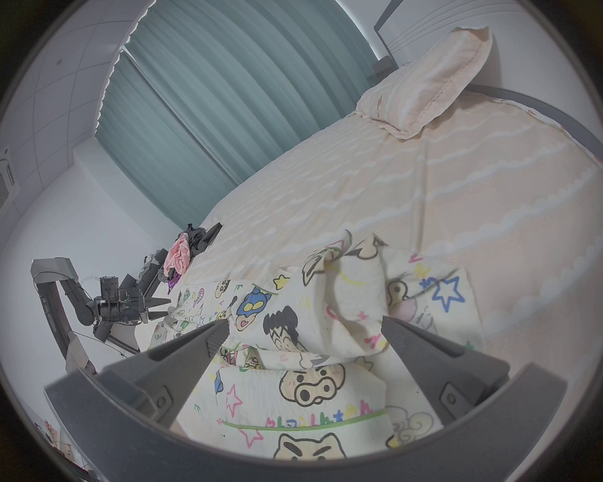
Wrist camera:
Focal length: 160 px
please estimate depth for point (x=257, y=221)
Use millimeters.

~431 millimeters

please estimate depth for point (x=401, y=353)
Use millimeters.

~66 millimeters

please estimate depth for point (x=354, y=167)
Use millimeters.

~308 millimeters

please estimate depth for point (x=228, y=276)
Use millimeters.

~323 millimeters

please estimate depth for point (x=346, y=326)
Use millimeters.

~102 millimeters

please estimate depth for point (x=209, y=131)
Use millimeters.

~1300 millimeters

